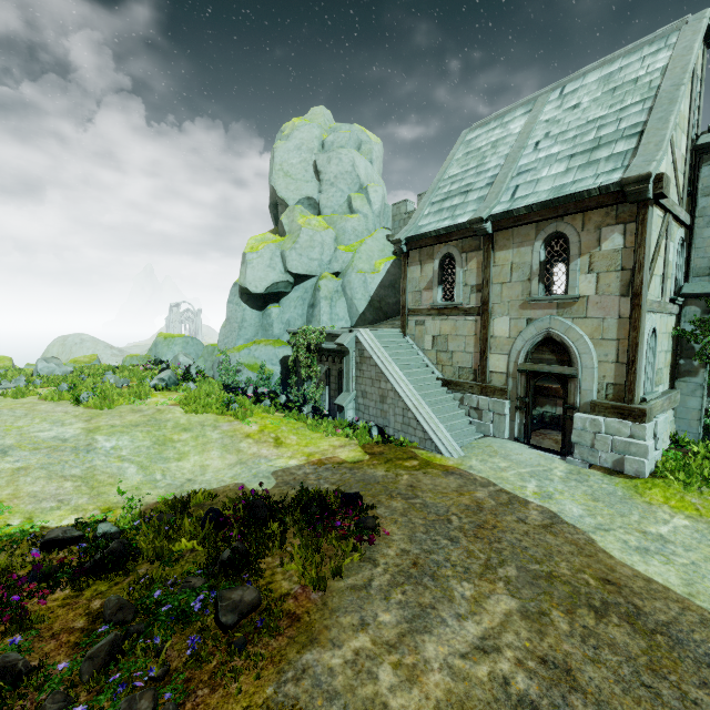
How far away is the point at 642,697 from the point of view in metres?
3.98

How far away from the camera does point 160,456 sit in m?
10.1

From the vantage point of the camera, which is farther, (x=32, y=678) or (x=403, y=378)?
(x=403, y=378)

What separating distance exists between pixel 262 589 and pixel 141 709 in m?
1.94

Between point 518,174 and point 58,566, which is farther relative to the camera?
point 518,174

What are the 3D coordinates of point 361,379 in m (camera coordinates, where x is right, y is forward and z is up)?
(0.24, 13.96, -0.98)

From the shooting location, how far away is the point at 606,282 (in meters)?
9.63

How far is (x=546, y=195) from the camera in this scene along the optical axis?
10.6 metres

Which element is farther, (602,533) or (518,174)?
(518,174)

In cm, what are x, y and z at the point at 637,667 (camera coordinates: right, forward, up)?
(342, 430, -379)

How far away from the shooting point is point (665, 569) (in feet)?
19.2

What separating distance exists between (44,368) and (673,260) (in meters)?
26.7

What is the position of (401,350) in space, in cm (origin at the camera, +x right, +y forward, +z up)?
(189, 1458, 21)

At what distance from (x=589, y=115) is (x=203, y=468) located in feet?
53.7

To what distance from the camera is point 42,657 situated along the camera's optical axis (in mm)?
4285

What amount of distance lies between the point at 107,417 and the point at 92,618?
27.5 ft

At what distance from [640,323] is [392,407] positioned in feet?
24.4

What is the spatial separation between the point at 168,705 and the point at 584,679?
4.62 m

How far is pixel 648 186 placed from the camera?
843 cm

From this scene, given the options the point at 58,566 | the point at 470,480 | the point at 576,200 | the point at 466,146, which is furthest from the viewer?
the point at 466,146

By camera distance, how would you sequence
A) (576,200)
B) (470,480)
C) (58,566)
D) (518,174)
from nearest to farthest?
1. (58,566)
2. (470,480)
3. (576,200)
4. (518,174)

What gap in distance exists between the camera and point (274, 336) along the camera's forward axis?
21.3 meters

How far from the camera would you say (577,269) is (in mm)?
10141
